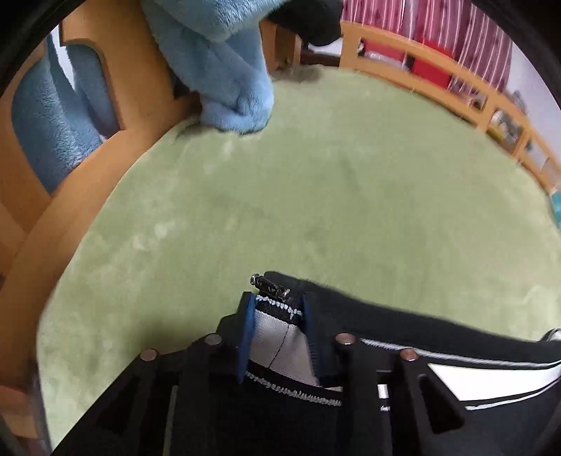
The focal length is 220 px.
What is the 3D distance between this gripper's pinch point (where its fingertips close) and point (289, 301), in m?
0.008

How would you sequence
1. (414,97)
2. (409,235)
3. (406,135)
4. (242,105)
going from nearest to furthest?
(409,235)
(242,105)
(406,135)
(414,97)

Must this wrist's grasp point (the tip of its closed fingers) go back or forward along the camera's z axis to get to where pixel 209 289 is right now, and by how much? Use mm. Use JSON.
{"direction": "forward", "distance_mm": 37}

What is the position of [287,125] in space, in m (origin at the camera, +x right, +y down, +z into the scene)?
(0.017, -0.206, 0.334)

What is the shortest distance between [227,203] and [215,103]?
0.21 metres

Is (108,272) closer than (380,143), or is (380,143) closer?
(108,272)

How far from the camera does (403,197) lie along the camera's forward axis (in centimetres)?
24.3

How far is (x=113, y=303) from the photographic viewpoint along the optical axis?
0.487ft

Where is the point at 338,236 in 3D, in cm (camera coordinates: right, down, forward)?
(5.8, -0.7, 20.3)

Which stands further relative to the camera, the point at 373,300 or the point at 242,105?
the point at 242,105

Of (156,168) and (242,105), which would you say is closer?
(156,168)

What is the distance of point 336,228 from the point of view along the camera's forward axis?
0.21m

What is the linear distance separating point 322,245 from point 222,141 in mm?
223

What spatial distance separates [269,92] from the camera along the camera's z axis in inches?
12.91

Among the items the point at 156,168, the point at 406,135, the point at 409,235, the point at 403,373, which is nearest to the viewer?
the point at 403,373

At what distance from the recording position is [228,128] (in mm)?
308

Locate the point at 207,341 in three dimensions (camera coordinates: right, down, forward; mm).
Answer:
(-28, 38, 76)

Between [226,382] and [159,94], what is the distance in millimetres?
386

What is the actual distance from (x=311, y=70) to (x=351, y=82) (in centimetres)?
16.3

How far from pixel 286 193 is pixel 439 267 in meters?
0.19

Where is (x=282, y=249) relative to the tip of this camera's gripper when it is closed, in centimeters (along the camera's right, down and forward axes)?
(0.4, -3.0, 6.2)

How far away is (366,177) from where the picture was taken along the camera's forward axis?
0.851 ft

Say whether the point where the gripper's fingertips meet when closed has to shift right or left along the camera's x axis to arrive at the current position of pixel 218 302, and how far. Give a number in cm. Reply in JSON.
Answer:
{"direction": "left", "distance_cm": 4.6}

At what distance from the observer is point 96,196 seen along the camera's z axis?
21.2cm

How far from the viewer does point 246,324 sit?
3.52 inches

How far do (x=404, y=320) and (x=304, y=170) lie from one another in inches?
8.01

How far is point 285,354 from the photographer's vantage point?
11.1 cm
